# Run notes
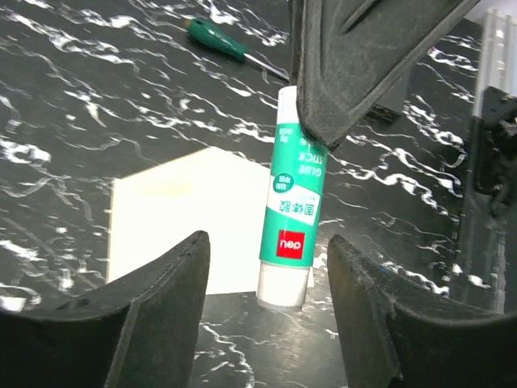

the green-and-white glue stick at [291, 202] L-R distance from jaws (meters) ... right 0.009
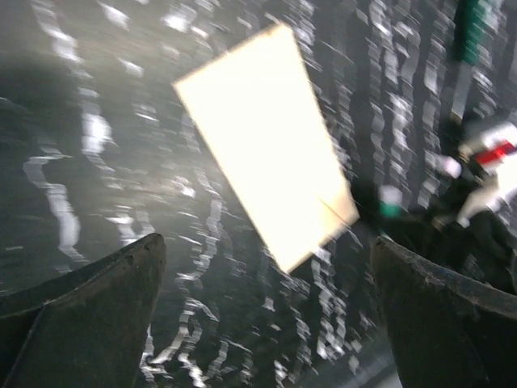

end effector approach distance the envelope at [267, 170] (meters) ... 0.149
